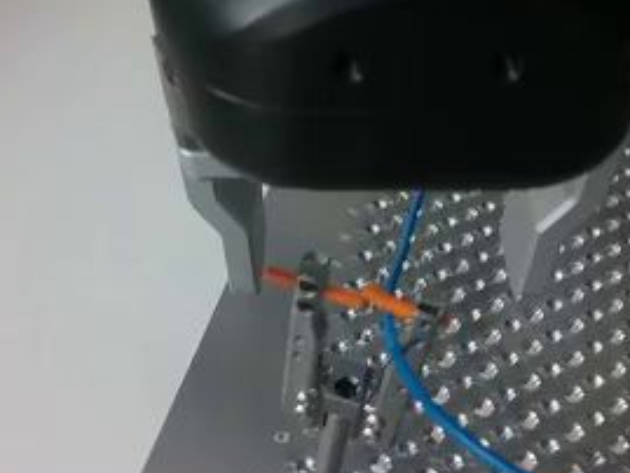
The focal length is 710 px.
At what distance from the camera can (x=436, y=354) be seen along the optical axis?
1.100ft

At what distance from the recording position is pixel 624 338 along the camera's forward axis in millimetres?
353

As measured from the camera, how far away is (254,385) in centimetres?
31.8

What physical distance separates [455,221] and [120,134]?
7.93 inches

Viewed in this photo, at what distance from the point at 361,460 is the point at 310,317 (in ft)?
0.53

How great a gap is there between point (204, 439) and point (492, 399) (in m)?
0.13

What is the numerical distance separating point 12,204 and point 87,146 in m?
0.06

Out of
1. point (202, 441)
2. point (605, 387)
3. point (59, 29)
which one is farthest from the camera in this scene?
point (59, 29)

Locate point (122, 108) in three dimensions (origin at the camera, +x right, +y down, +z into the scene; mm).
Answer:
(-117, -78, 440)

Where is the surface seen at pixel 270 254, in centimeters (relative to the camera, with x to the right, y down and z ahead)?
(-2.3, 0.9, 36.8)

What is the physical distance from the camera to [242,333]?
1.098 feet

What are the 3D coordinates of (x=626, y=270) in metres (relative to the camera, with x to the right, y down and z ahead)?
(0.169, 0.018, 0.382)

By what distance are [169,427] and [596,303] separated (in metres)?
0.22

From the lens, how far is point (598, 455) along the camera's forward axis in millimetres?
306

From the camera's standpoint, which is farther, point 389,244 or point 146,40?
point 146,40

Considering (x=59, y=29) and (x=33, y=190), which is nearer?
(x=33, y=190)

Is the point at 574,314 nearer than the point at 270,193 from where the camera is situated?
Yes

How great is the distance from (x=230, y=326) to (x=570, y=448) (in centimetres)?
16.2

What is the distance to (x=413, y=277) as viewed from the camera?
366 millimetres

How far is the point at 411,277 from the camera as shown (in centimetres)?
36.6

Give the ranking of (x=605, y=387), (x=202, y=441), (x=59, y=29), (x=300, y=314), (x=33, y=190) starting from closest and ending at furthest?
(x=300, y=314) < (x=202, y=441) < (x=605, y=387) < (x=33, y=190) < (x=59, y=29)

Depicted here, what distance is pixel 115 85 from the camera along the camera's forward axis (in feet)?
1.49

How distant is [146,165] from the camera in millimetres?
409
